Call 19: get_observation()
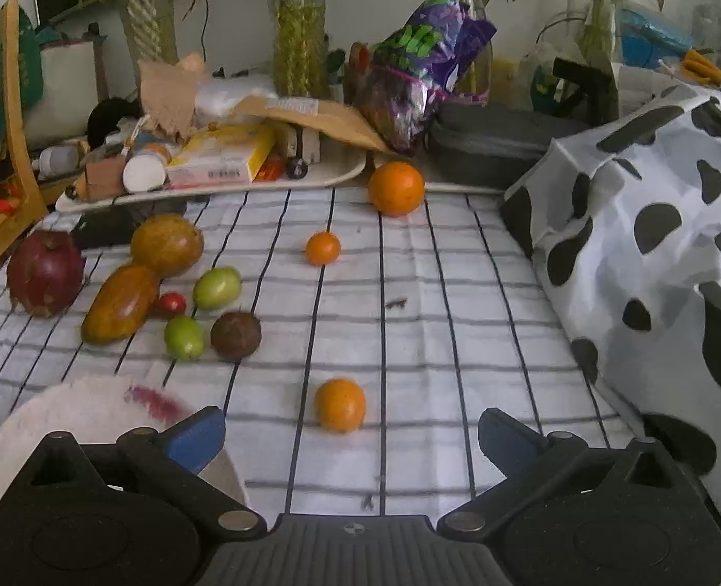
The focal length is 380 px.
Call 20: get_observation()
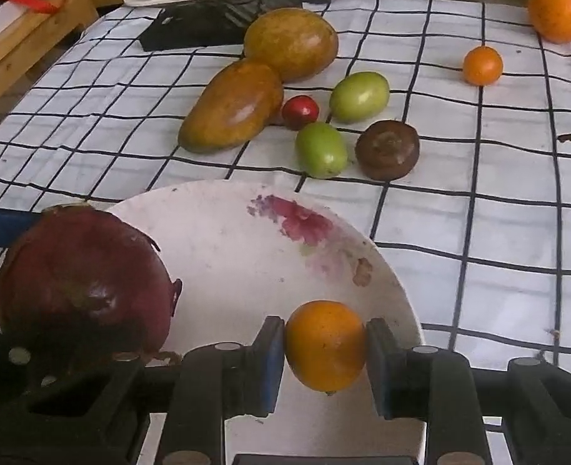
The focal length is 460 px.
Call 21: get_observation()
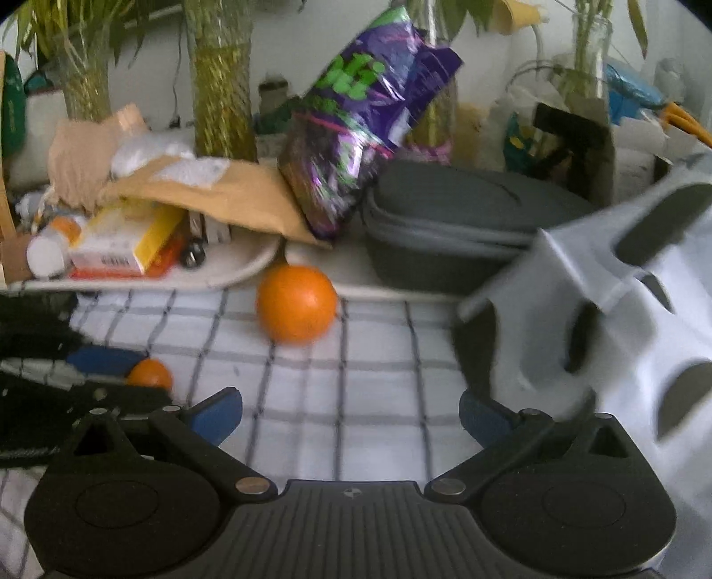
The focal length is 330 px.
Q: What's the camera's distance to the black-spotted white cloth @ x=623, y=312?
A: 121 mm
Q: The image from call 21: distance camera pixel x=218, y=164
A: 273 mm
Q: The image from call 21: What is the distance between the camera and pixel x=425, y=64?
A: 221 mm
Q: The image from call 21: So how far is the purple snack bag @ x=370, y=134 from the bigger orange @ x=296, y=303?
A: 155 mm
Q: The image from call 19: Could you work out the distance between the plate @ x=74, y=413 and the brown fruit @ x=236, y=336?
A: 119 mm
